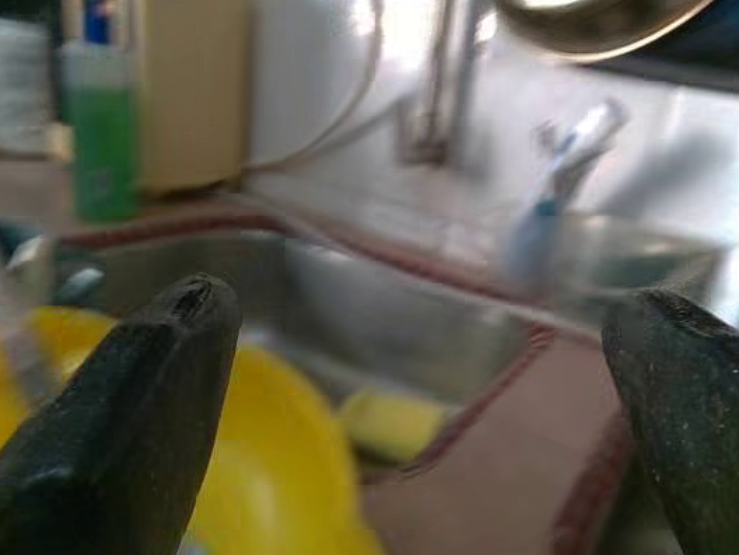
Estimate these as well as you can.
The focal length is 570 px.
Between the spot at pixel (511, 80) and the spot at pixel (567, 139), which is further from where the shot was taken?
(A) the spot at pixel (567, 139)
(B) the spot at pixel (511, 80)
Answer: (B)
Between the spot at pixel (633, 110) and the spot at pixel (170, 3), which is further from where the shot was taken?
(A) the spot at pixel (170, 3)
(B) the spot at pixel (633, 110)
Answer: (A)
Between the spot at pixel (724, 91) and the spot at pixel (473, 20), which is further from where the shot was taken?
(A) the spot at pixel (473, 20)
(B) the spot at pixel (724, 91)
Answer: (A)
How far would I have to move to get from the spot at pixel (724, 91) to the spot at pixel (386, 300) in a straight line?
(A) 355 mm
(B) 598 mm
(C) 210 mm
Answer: (A)
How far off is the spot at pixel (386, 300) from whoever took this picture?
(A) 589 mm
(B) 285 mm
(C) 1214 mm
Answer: (A)
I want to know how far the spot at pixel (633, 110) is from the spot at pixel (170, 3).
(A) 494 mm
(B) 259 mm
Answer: (A)
